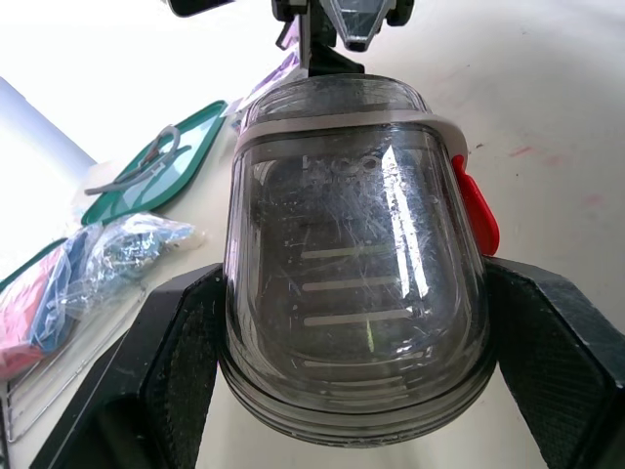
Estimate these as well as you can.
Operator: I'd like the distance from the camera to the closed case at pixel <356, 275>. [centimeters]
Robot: 8.2cm.
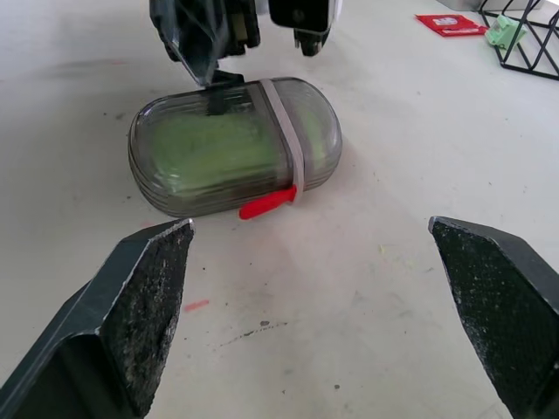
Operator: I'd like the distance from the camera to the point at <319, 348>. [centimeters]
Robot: 14.0cm.
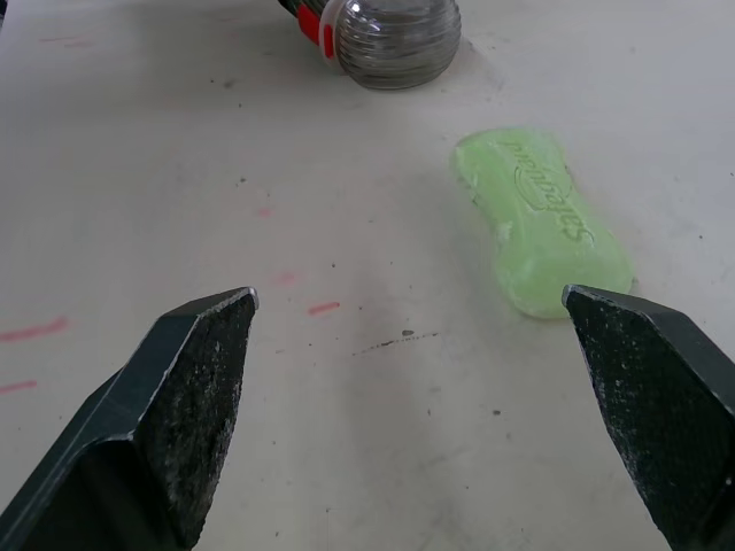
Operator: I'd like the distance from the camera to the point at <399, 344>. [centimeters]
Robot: 15.0cm.
